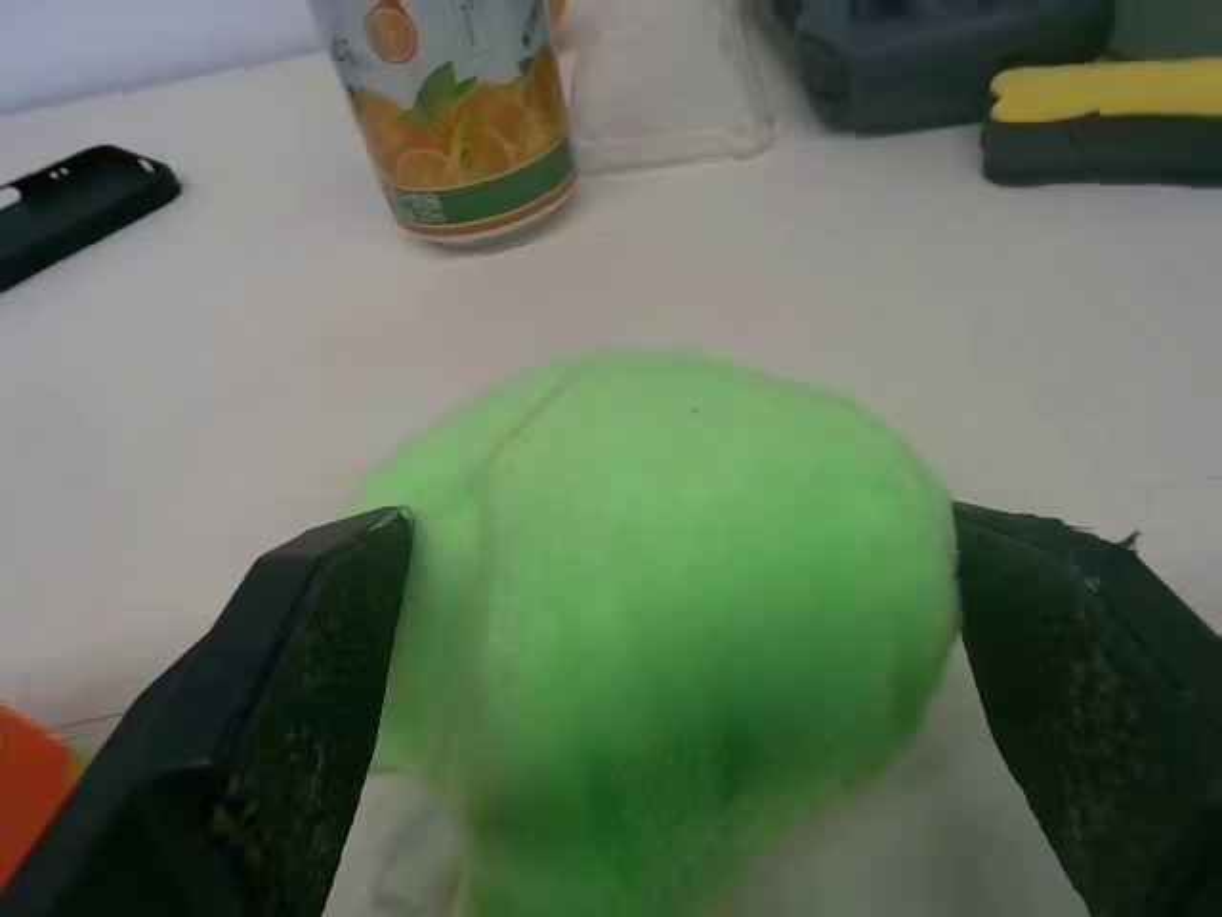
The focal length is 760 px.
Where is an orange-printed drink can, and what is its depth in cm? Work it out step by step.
Location: (449, 106)
Edge pixels: (358, 124), (565, 107)
Span in pixels = sqrt((565 - 358)**2 + (124 - 107)**2) = 208 px
Actual span ~ 6.5 cm
Distance = focal length * actual span / span in pixels = 760 * 6.5 / 208 = 23.8 cm
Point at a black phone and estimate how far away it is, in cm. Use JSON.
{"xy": [75, 191], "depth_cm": 33.0}
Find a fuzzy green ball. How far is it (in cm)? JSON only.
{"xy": [659, 593], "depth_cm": 8.2}
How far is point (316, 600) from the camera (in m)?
0.072
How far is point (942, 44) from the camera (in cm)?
24.6
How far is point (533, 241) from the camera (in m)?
0.258
